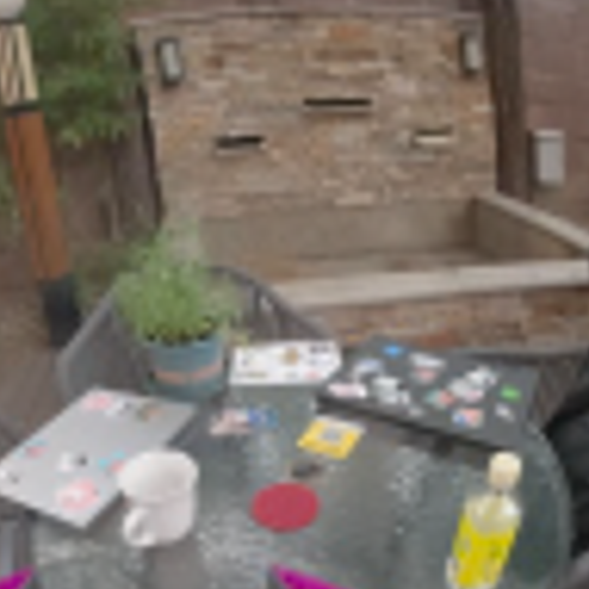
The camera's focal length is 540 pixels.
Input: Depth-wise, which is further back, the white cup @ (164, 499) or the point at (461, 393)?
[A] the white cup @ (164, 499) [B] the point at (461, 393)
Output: [B]
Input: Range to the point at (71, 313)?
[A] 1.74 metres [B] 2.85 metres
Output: [B]
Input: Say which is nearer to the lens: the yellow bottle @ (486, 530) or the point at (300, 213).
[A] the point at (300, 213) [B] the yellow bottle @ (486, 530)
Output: [B]
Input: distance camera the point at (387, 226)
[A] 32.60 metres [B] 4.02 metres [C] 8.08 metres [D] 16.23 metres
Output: [B]
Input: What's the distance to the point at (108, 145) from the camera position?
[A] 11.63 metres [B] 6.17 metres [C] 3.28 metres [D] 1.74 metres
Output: [C]
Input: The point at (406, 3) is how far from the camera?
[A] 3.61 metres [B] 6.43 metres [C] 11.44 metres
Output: [A]
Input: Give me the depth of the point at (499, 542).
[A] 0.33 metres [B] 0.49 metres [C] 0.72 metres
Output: [B]
